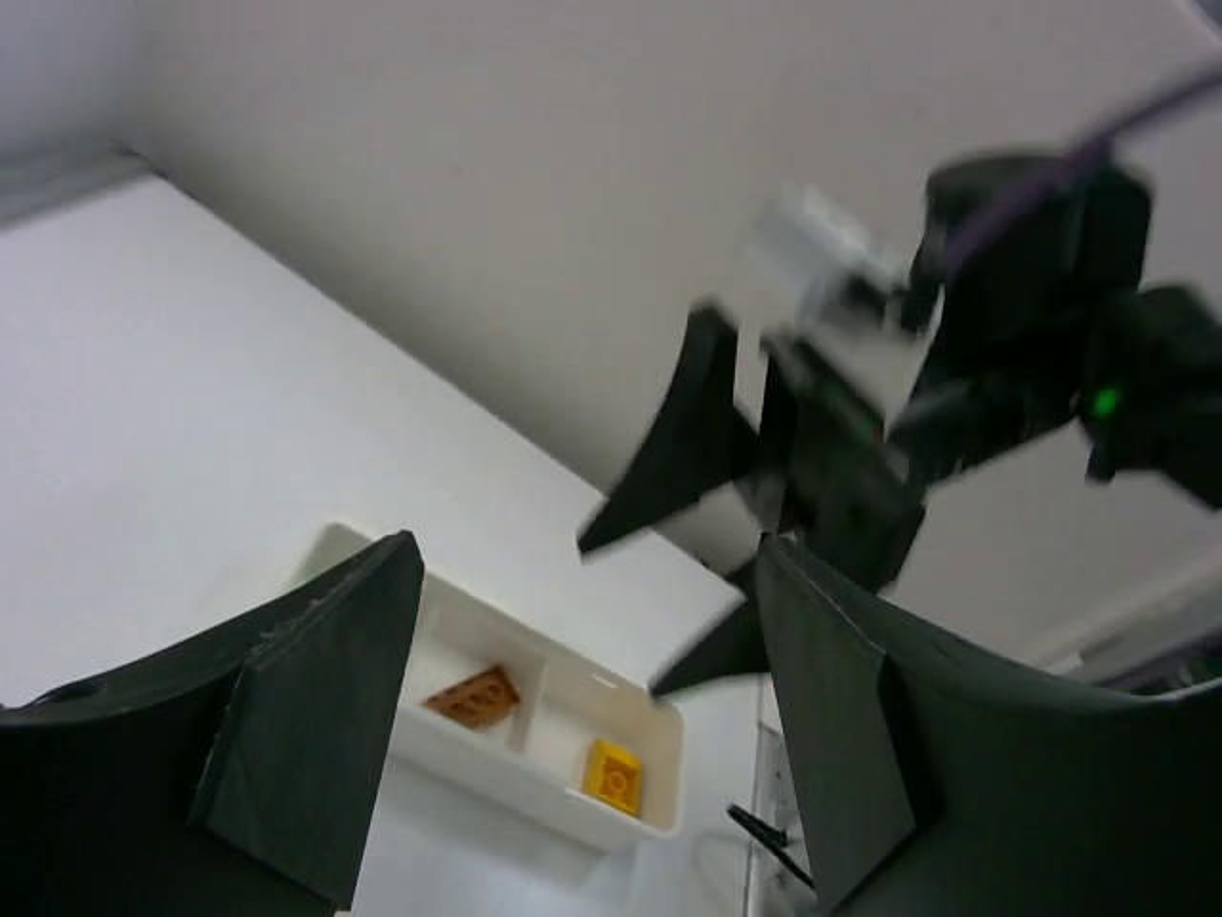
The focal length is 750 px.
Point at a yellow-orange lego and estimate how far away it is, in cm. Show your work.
Location: (613, 768)
Endpoints: (587, 762), (640, 789)
Size in pixels = √((640 − 587)² + (789 − 762)²) = 59 px
Actual size ≈ 4.0 cm
Distance from the camera = focal length × actual size / size in pixels = 750 × 4.0 / 59 = 50.8 cm
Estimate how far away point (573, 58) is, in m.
0.572
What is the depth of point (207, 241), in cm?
62.3
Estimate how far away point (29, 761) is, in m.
0.052
